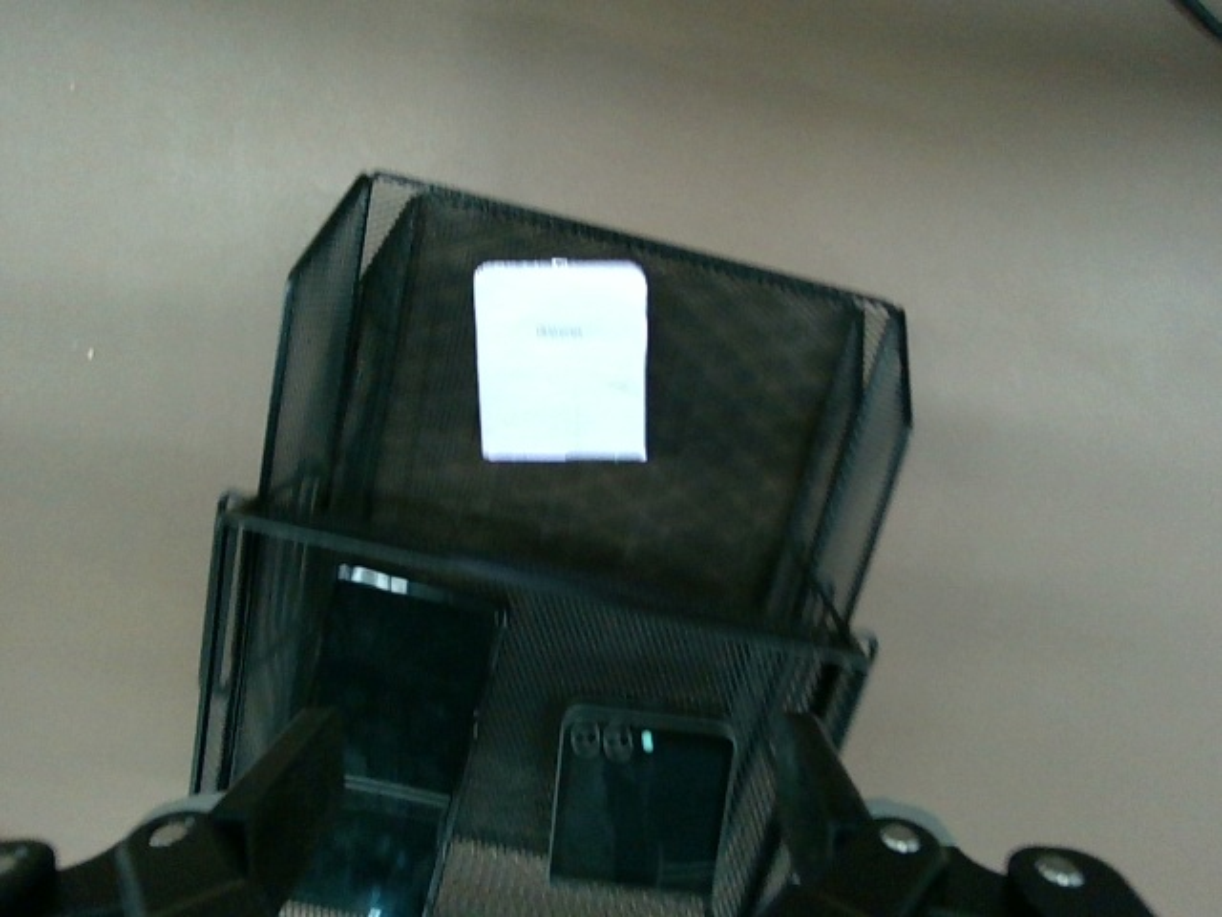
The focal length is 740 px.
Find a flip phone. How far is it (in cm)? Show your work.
Position in the image: (644, 795)
Edge pixels: (557, 790), (723, 813)
Apparent size = √((723 - 557)² + (813 - 790)²) = 168 px
Real size ≈ 6.9 cm
Depth = focal length × real size / apparent size = 740 × 6.9 / 168 = 30.4 cm
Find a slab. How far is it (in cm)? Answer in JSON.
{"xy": [403, 709], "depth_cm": 30.2}
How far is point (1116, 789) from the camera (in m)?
0.453
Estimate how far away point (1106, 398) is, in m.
0.402
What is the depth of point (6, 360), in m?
0.406
